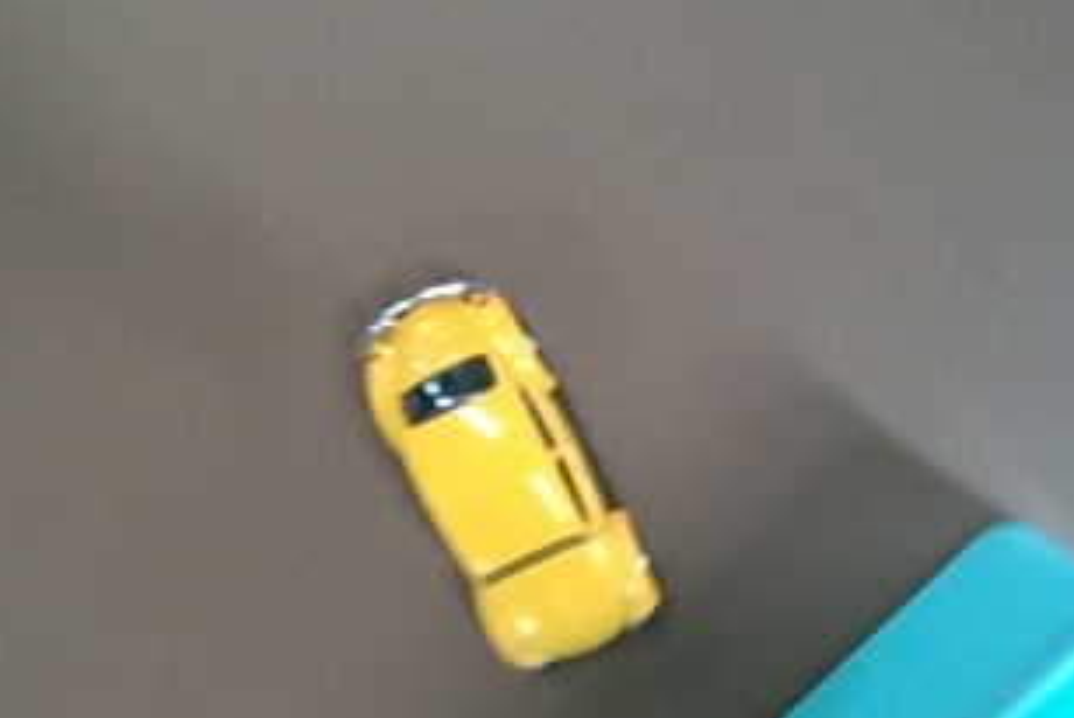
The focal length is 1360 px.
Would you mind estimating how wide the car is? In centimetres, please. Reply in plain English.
That'd be about 4.3 cm.

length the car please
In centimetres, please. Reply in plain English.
About 10.7 cm.

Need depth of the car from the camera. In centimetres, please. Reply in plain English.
Roughly 34.2 cm from the viewpoint.

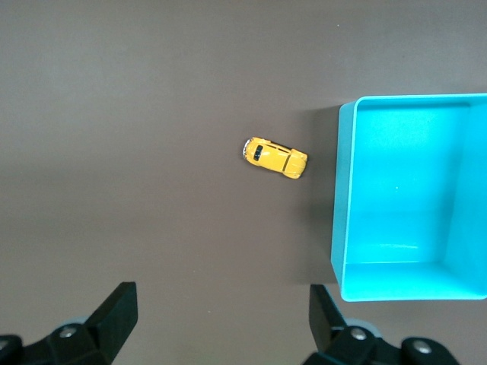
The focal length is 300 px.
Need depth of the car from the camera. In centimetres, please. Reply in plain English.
Roughly 48.3 cm from the viewpoint.

